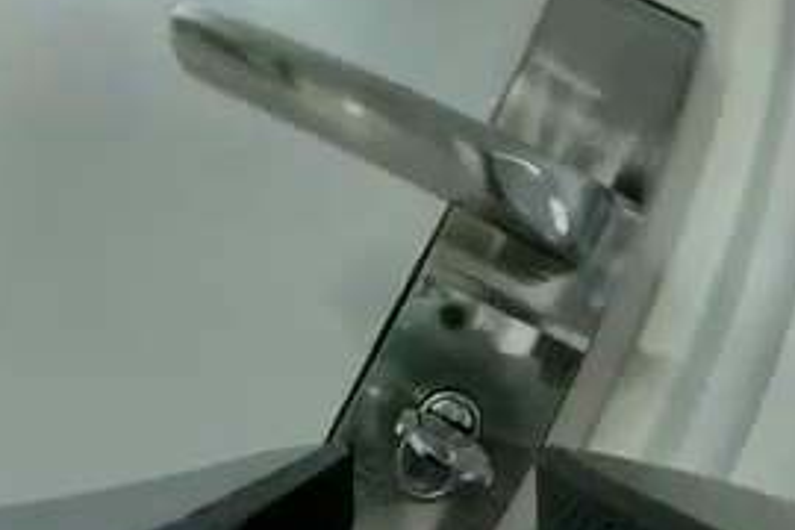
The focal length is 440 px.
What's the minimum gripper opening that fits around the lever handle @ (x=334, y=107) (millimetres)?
20
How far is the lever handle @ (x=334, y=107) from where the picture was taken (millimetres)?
104
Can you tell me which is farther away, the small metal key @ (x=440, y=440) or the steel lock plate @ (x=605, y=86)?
steel lock plate
